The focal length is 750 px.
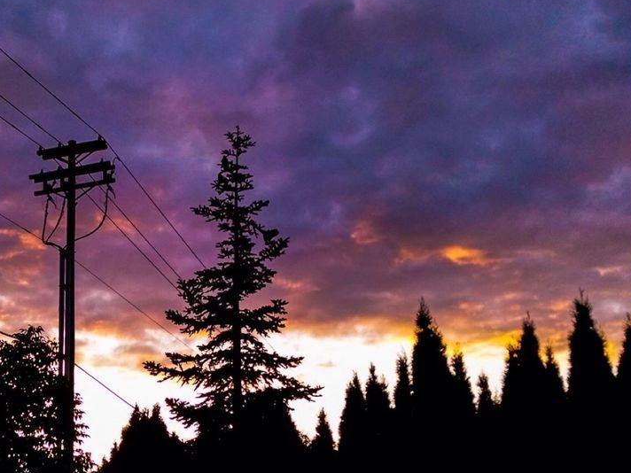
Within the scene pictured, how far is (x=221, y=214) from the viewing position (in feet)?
120

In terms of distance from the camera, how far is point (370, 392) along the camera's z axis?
53.3 metres

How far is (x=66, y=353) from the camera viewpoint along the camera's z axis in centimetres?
2149

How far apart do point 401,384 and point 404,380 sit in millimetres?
681

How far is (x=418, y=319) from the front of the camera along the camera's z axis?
3786 cm

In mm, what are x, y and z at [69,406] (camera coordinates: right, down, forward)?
(-7071, 4905, 21096)

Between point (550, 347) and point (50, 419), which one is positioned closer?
point (50, 419)

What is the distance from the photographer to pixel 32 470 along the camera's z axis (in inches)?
805

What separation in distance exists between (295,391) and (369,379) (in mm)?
19996

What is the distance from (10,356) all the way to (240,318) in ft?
46.9

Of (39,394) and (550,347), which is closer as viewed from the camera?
(39,394)

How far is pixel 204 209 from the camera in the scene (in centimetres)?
3650

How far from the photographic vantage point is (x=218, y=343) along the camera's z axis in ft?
113

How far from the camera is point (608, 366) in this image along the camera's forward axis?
31.7m

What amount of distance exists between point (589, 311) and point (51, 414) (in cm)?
2217

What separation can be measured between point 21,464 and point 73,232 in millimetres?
7113

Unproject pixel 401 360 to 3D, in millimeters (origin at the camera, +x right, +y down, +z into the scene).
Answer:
(5459, 7981, 49361)

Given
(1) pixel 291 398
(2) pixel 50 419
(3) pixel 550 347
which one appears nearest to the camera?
(2) pixel 50 419

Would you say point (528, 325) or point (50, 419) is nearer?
point (50, 419)

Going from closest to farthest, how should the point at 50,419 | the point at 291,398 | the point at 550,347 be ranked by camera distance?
the point at 50,419, the point at 291,398, the point at 550,347

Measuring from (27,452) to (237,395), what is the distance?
13.9 metres

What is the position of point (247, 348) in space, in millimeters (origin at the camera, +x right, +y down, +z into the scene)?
(-3129, 5162, 34571)

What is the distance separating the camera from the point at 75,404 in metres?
21.7
